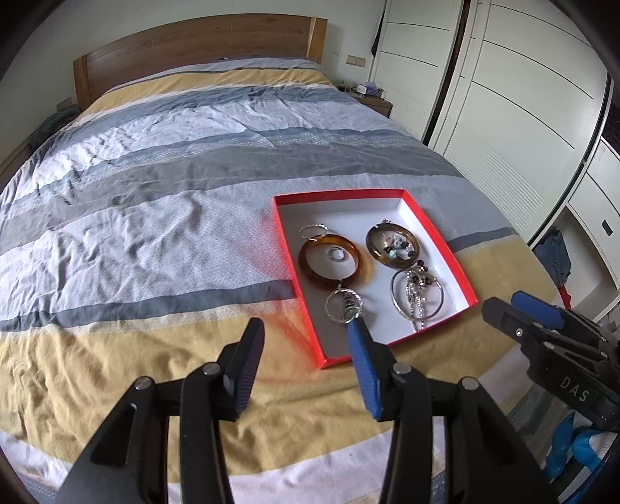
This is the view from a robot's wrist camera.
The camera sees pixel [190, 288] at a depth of 23.6 cm.
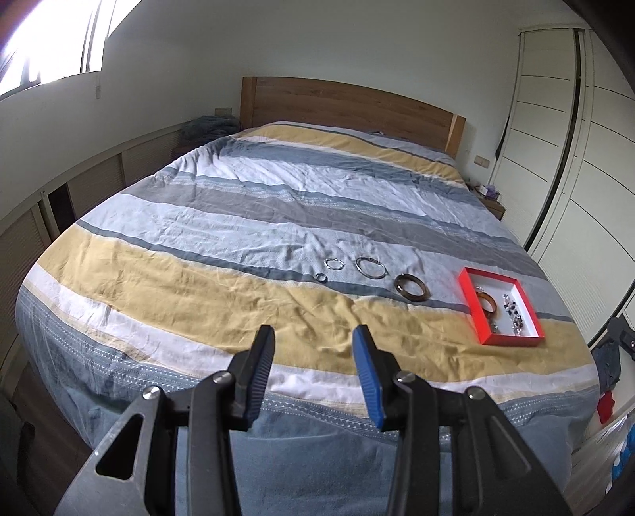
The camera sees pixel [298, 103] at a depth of 161.2 cm.
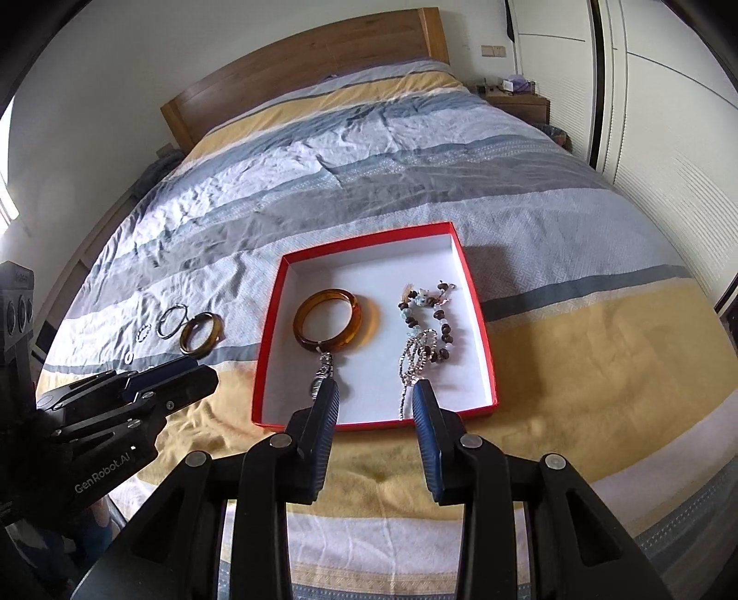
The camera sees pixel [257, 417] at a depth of 22.5 cm.
